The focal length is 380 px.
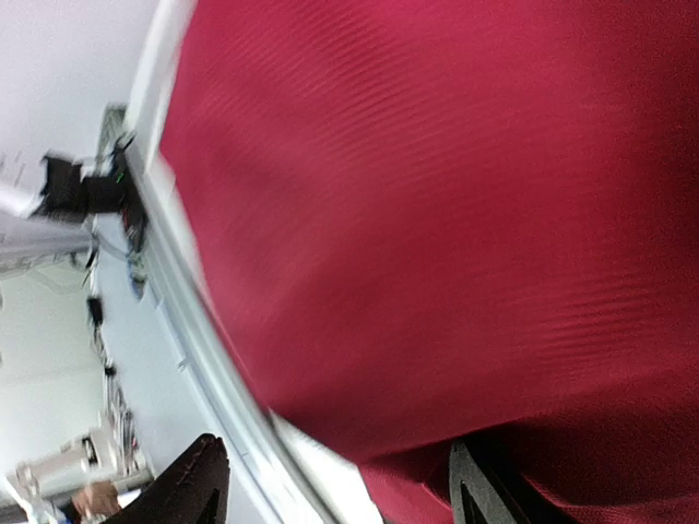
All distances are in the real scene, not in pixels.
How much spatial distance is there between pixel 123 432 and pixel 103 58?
2.522 ft

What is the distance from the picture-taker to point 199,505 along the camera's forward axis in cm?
7.4

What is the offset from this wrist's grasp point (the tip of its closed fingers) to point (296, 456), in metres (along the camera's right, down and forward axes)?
(-0.039, 0.106, 0.182)

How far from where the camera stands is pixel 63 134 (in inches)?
20.09

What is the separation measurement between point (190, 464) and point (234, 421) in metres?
0.276

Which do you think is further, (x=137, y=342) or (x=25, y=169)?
(x=137, y=342)

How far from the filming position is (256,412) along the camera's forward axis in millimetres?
302

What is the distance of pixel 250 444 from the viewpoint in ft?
1.001

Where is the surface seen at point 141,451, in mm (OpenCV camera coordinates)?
(-451, 426, 694)

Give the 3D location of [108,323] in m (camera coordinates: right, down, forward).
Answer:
(-0.504, 0.132, 0.702)

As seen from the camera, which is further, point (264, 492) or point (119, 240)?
point (119, 240)

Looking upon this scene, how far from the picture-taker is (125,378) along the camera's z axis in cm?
65.9

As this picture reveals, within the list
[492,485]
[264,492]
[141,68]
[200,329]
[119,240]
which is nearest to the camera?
[492,485]

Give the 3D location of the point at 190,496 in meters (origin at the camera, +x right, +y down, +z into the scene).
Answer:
(-0.034, 0.052, 0.068)

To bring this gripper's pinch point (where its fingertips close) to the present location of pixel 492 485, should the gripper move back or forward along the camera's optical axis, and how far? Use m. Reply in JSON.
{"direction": "back", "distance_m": 0.029}

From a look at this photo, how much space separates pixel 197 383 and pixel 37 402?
1677 mm

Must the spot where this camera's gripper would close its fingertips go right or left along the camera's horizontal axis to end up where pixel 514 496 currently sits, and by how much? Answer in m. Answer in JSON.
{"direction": "right", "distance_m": 0.032}

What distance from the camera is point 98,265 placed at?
0.720 meters

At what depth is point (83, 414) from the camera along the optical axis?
4.890 feet

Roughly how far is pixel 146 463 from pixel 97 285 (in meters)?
0.420

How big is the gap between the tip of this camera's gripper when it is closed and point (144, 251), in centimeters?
44.7

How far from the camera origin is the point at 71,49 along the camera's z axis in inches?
16.25

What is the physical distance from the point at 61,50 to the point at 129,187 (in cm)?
26.3

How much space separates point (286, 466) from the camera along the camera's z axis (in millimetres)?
275

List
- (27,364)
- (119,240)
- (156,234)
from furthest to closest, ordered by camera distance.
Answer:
(27,364) → (119,240) → (156,234)

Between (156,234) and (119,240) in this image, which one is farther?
(119,240)

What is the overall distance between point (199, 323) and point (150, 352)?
0.206 m
